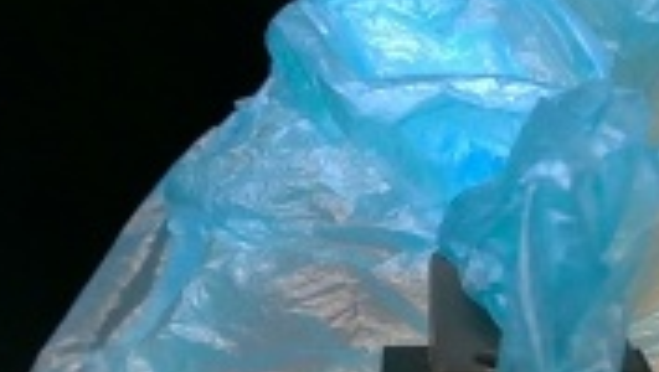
**How far would I have to move to get from pixel (46, 1) to pixel (72, 53) in a straight line, in millimetres?**
77

**What's the range from the camera to pixel (50, 106), in millimetres?**
1179

**I'd like the distance from the camera to pixel (46, 1). I need it in millimetres.**
1111

